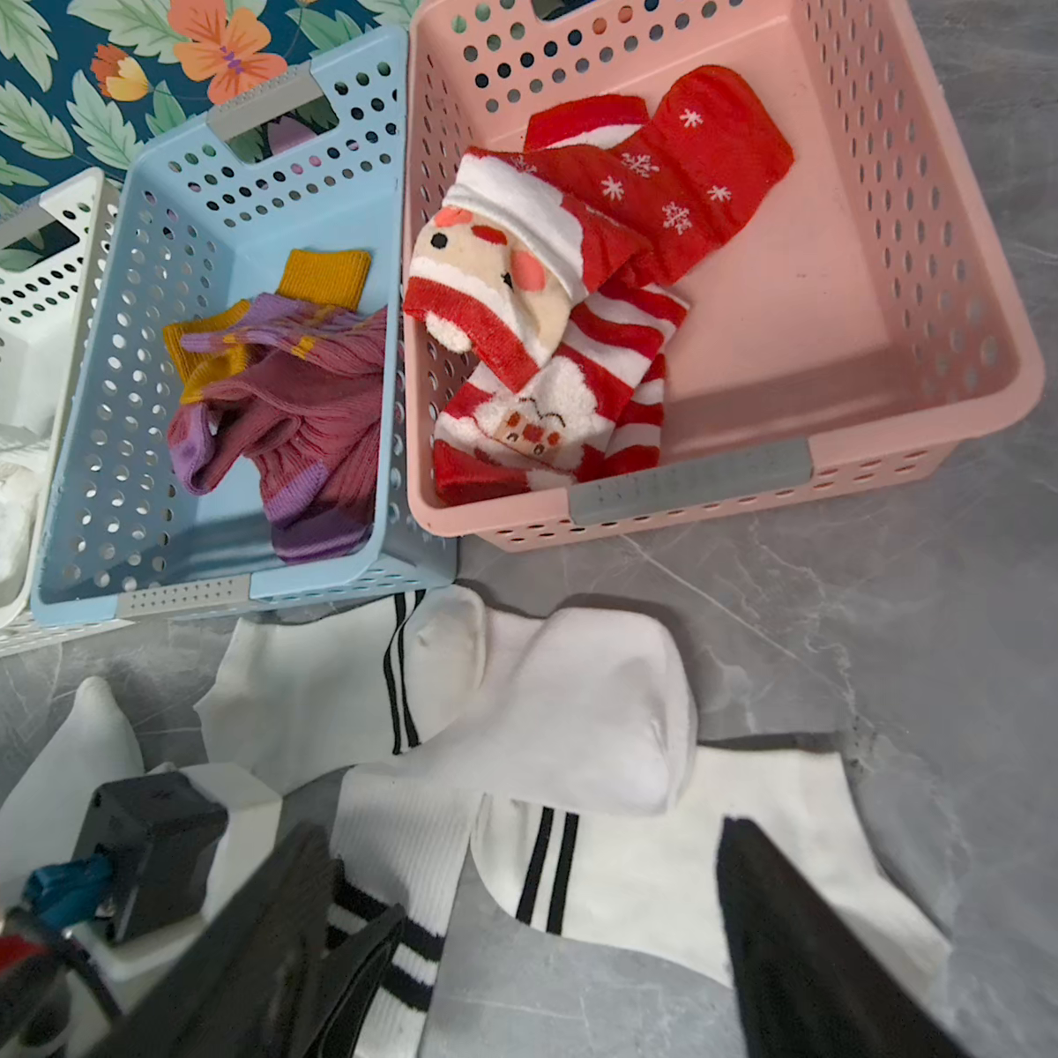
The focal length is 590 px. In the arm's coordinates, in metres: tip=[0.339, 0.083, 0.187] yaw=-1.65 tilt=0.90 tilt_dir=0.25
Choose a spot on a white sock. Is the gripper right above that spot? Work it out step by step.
White sock: pixel (599, 879)
Going straight down, the gripper lands at: (666, 802)
Error right in the picture ≈ -0.030 m
Error up in the picture ≈ -0.028 m
Picture right, in the arm's axes = (cos(yaw), sin(yaw)) = (cos(-1.65), sin(-1.65)) = (-0.079, -0.997)
Picture up, in the arm's axes = (-sin(yaw), cos(yaw)) = (0.997, -0.079)
Move = error right · picture right + error up · picture up = -0.030 · (-0.079, -0.997) + (-0.028) · (0.997, -0.079) = (-0.026, 0.032) m
Goal = tip + move = (0.339, 0.083) + (-0.026, 0.032) = (0.313, 0.115) m
Length of the move = √((-0.026)² + 0.032²) = 0.041 m
Lined up (within 0.02 m)? 0.041 ≥ 0.02, so no
